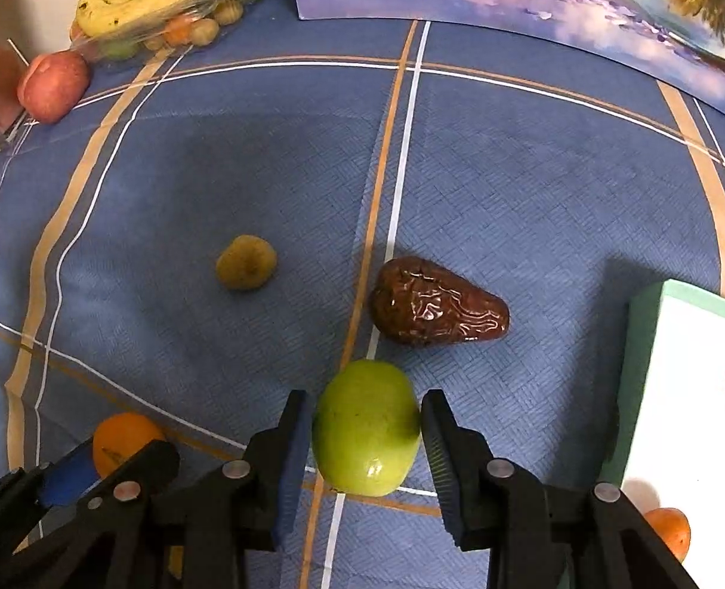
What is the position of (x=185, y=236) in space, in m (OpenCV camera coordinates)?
(-0.093, -0.031, 0.175)

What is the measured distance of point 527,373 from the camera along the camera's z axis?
0.139m

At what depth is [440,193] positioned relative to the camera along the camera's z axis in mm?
164

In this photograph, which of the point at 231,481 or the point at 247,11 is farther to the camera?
the point at 247,11

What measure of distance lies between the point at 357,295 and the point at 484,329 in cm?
5.5

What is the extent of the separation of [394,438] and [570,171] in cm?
15.6

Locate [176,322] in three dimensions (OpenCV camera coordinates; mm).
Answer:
(-91, 13, 162)

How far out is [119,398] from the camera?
154 millimetres

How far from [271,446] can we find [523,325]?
112mm

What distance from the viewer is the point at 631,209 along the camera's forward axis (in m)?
0.150

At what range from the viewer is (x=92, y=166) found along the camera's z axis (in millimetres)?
206

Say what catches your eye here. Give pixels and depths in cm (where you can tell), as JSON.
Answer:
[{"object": "brown wrinkled date", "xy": [435, 308], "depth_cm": 13.0}, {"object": "small yellow-brown fruit", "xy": [246, 271], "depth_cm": 15.1}, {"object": "red apple", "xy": [54, 86]}]

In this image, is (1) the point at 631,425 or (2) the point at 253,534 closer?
(2) the point at 253,534

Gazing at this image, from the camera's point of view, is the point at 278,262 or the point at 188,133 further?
the point at 188,133

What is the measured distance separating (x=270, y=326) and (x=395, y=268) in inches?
2.43

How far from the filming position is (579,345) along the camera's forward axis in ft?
0.454

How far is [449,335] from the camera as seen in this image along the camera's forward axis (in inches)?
5.21

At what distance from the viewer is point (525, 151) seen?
0.546 ft
